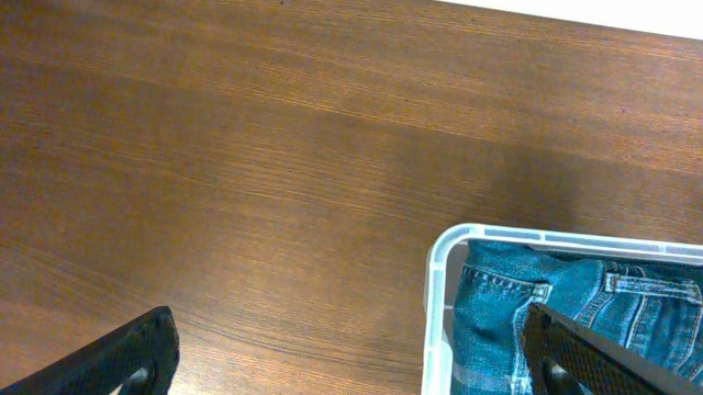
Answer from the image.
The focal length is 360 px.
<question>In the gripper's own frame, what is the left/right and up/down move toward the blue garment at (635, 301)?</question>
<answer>right by 21.1 cm and down by 11.2 cm</answer>
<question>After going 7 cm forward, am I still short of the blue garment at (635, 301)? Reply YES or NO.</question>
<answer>YES</answer>
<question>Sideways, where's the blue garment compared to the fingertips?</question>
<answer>right by 21.1 cm</answer>
